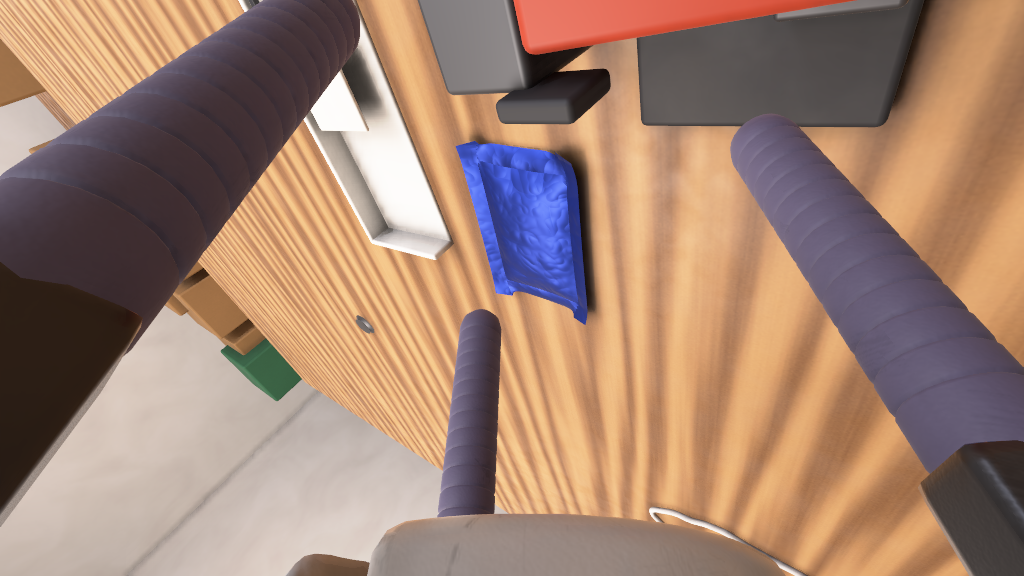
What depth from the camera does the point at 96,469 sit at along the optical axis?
239.9cm

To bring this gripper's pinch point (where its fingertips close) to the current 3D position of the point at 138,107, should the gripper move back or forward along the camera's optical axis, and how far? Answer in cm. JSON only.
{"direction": "back", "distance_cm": 8.8}

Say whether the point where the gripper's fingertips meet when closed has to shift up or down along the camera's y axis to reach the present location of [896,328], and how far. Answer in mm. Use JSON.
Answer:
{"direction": "down", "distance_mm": 40}

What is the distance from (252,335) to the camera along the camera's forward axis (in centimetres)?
210.9

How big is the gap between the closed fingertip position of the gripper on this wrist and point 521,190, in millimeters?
241

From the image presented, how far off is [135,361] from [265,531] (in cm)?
124.1

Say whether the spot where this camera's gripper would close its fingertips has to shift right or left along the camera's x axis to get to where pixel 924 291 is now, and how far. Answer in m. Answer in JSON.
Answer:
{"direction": "right", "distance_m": 0.062}

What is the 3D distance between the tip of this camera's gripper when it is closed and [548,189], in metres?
0.23

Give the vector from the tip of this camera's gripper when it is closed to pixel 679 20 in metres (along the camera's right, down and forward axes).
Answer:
(0.049, -0.052, 0.001)

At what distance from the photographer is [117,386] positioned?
2393mm

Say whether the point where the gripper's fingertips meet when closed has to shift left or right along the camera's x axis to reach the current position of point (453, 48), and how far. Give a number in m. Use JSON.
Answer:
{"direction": "left", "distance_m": 0.030}

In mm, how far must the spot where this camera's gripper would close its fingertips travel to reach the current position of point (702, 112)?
163

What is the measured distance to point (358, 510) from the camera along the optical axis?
8.462ft

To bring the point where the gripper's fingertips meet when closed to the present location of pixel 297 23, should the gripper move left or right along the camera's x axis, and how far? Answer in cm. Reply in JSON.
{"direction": "left", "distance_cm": 4.2}

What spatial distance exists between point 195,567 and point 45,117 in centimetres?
250.1

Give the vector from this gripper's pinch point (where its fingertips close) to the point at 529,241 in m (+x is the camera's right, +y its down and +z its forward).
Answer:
(0.012, -0.010, 0.268)

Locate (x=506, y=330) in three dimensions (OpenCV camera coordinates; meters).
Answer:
(-0.007, 0.056, 0.573)

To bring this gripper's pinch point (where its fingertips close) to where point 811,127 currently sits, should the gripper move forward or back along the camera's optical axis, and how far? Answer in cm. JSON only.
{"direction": "forward", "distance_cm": 9.6}

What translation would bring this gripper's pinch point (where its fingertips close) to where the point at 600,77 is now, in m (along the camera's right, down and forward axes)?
(0.031, -0.050, 0.035)

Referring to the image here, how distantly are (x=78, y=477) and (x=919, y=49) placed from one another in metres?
3.50
